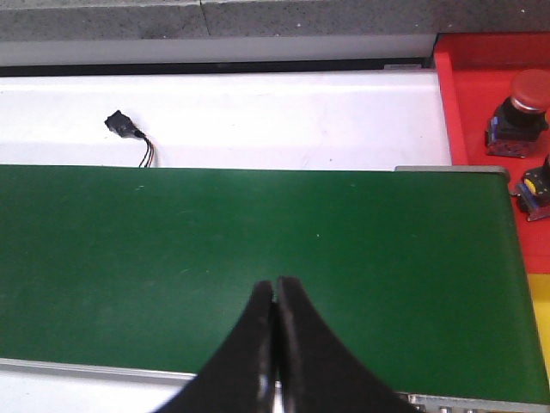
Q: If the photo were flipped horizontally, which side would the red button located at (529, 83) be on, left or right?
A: Left
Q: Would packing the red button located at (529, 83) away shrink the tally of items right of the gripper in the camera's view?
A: Yes
